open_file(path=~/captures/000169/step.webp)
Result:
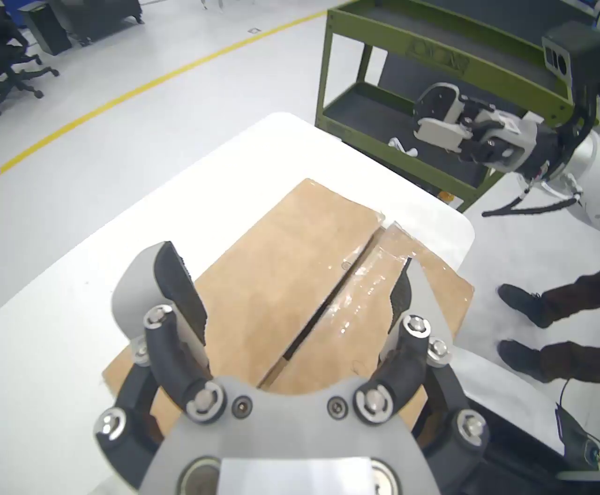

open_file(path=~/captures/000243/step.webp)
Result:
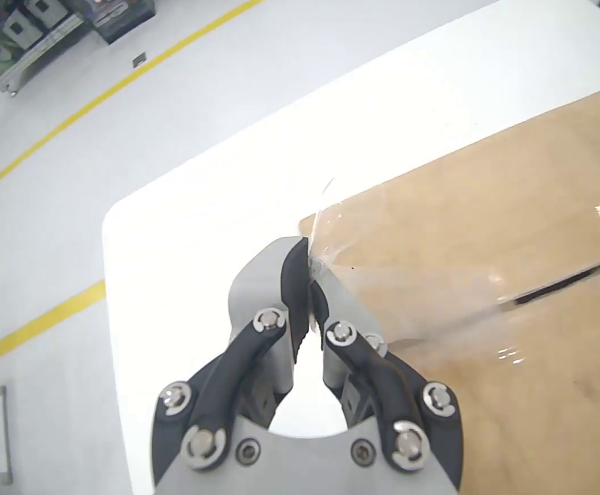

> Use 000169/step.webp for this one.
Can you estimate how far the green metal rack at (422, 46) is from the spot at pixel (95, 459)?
~41.2 inches
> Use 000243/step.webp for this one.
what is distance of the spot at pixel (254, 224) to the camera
~17.3 inches
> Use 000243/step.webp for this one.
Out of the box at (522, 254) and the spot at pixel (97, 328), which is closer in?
The box at (522, 254)
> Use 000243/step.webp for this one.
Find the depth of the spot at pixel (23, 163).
~75.6 inches
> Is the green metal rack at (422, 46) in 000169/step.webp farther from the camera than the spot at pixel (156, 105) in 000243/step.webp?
Nope
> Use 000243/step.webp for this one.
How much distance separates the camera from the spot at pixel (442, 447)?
~2.3 inches
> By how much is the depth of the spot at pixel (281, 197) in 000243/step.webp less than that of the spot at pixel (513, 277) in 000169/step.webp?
25.2 inches
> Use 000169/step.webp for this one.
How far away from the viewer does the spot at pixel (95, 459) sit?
~11.0 inches
